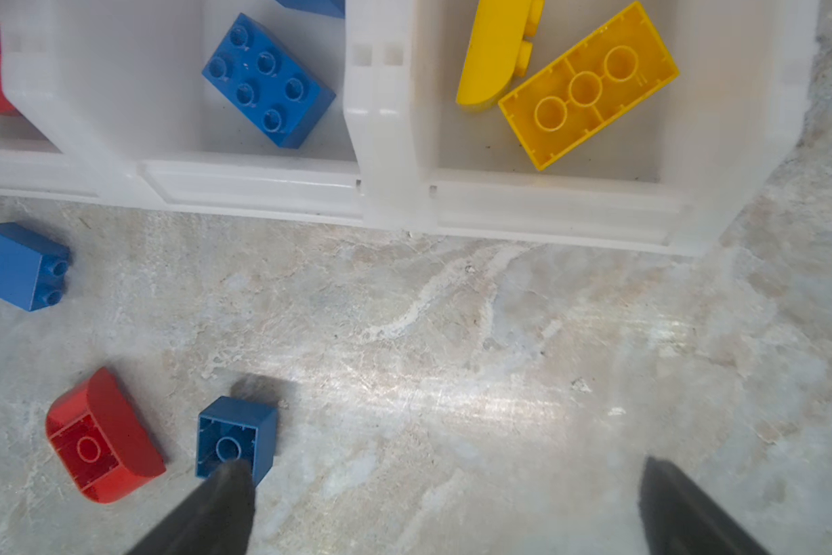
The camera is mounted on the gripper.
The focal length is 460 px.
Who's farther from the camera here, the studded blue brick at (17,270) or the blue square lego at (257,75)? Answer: the studded blue brick
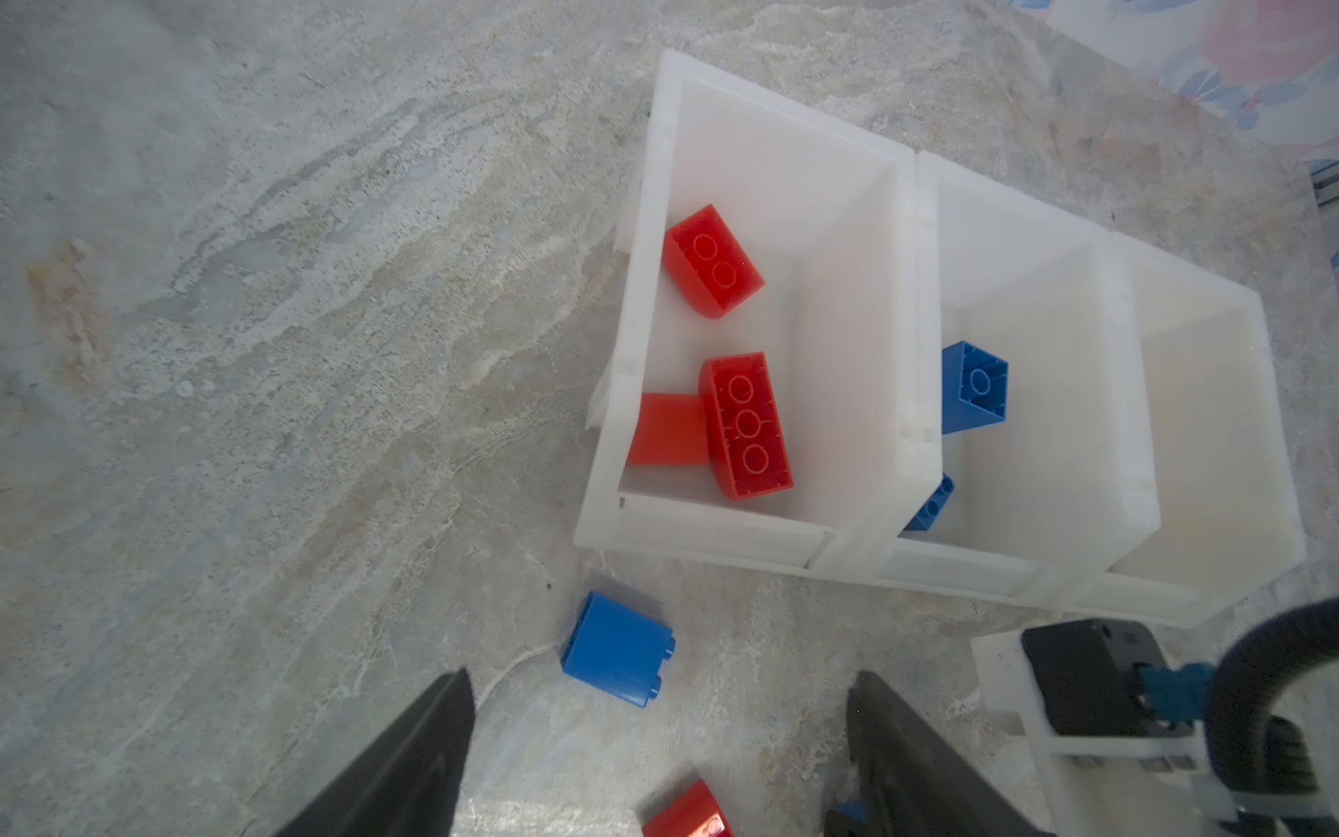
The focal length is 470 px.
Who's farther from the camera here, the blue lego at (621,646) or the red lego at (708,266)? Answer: the red lego
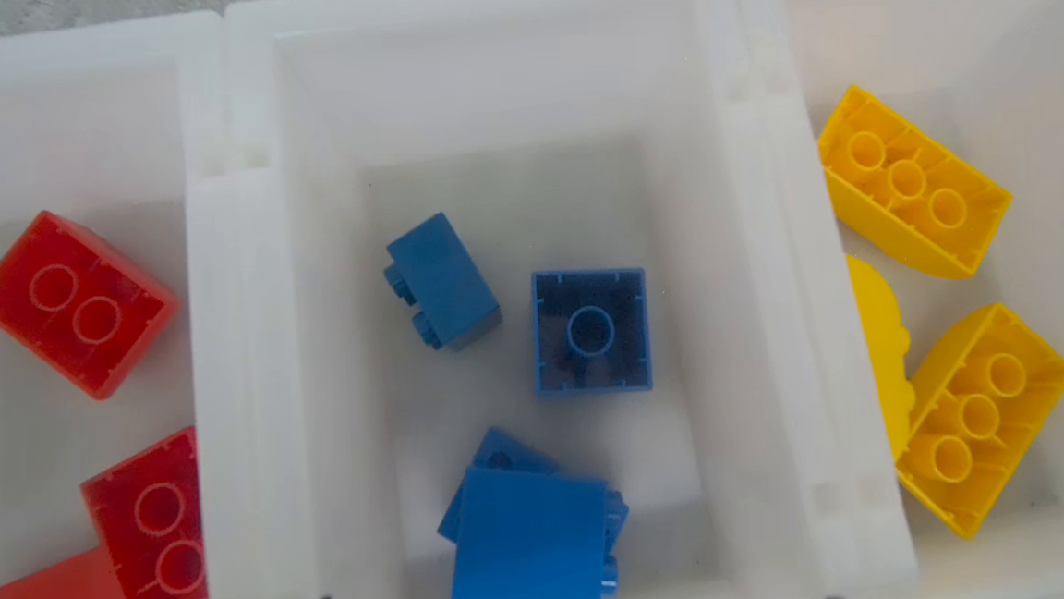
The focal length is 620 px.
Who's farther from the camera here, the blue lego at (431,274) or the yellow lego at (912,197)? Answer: the yellow lego
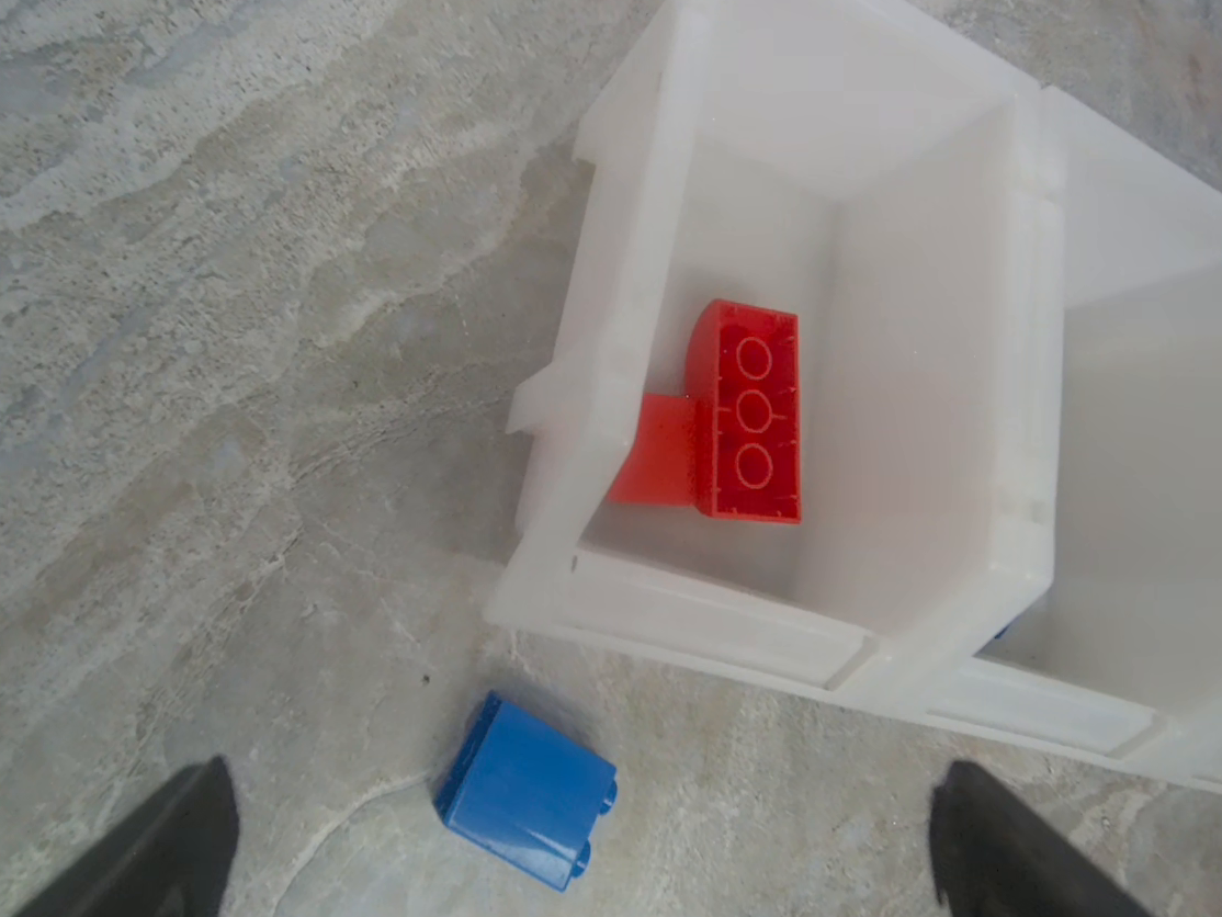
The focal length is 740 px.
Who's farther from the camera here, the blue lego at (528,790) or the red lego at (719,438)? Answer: the red lego
